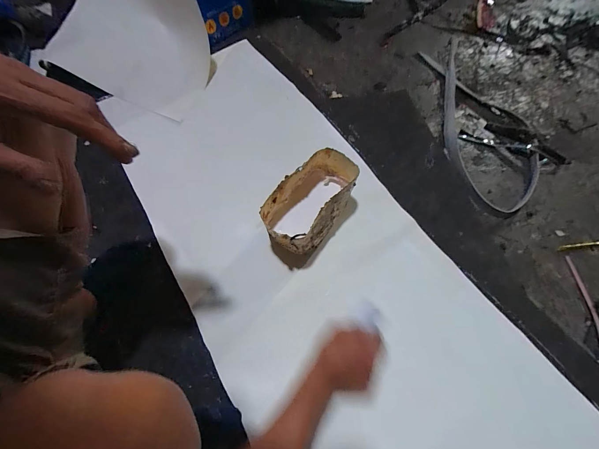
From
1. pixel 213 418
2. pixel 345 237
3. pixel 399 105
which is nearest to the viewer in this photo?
pixel 213 418

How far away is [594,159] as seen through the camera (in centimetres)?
68.3

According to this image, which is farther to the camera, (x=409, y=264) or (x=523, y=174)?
(x=523, y=174)

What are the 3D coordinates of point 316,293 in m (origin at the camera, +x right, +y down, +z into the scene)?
(0.033, 0.134, 0.538)

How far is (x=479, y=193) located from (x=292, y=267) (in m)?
0.466

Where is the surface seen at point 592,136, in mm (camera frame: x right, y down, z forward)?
(764, -229, 719)

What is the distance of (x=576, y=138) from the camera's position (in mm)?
714

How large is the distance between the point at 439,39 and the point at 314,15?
409mm

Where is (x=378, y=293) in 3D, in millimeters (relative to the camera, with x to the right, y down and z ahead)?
(149, 132, 523)

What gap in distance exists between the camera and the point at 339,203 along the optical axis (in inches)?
20.26

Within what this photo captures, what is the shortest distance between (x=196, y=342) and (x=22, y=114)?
436mm

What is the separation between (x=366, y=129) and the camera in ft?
2.347

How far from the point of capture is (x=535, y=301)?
50.9 cm

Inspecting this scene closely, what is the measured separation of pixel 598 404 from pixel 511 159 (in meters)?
0.510

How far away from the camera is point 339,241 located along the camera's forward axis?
22.95 inches

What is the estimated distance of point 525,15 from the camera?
91.2 cm

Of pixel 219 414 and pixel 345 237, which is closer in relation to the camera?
pixel 219 414

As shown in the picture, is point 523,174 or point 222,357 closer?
point 222,357

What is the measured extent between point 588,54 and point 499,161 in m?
0.532

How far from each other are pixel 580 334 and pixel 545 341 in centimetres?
8.3

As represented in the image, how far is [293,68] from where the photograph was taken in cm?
82.5

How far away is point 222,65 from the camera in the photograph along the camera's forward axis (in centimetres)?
81.6

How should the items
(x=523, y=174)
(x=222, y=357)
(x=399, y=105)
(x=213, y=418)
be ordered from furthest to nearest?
(x=399, y=105), (x=523, y=174), (x=222, y=357), (x=213, y=418)
